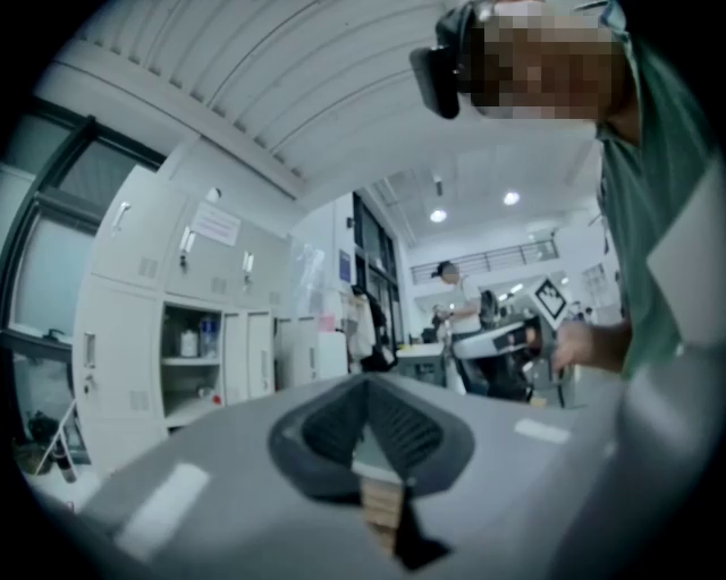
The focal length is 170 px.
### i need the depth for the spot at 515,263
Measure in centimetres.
Roughly 479.8 cm

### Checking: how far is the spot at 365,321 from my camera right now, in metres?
Roughly 1.862 m

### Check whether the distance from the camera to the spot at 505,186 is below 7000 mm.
Yep

